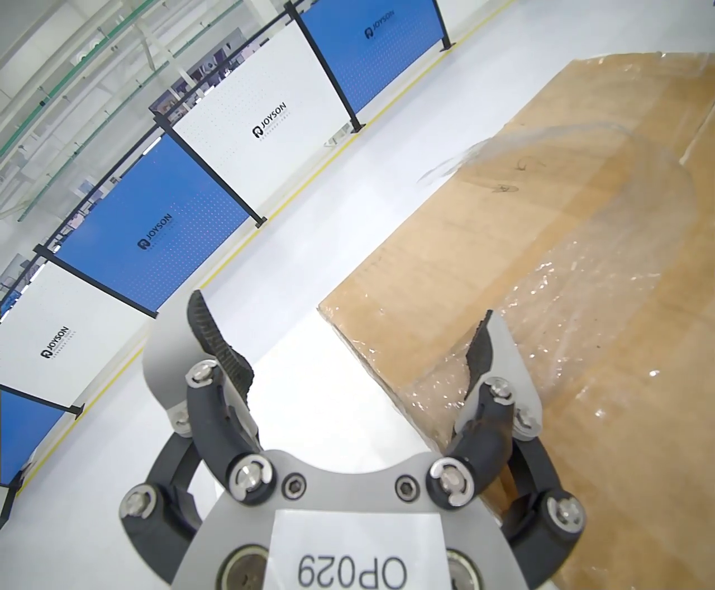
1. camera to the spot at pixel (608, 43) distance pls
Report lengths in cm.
149.9 cm
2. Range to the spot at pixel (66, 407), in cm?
254.4 cm
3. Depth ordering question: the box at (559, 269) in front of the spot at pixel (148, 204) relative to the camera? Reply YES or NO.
YES
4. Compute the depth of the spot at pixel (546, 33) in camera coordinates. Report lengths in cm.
201.6 cm
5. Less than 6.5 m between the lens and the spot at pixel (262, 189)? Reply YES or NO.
YES
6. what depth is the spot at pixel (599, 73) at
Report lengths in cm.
17.2 cm
